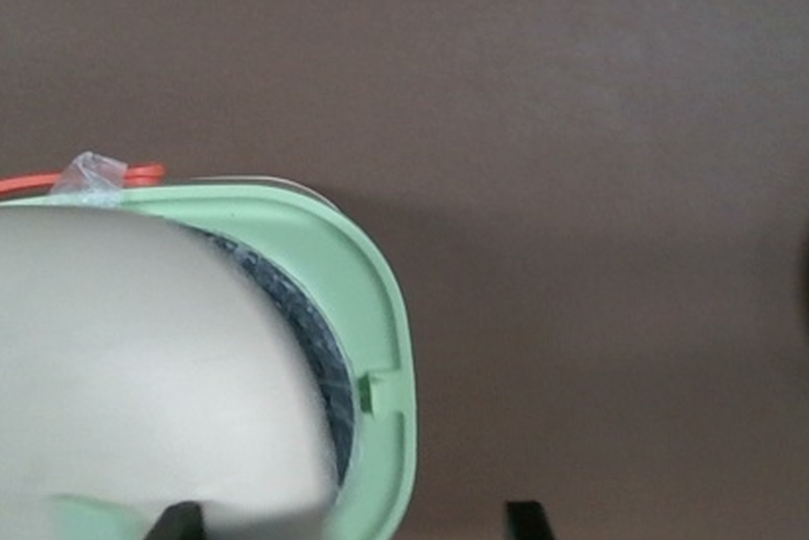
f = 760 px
Measured left/right from the fingertips, the cream lid located at (24, 371) sits 6.9 centimeters to the left.
The button located at (95, 531) lies to the gripper's left.
As shown by the wrist cam, the gripper reaches the cream lid located at (24, 371) in aim by moving up.
In this image, the depth of the cream lid located at (24, 371) is roughly 15.4 centimeters.
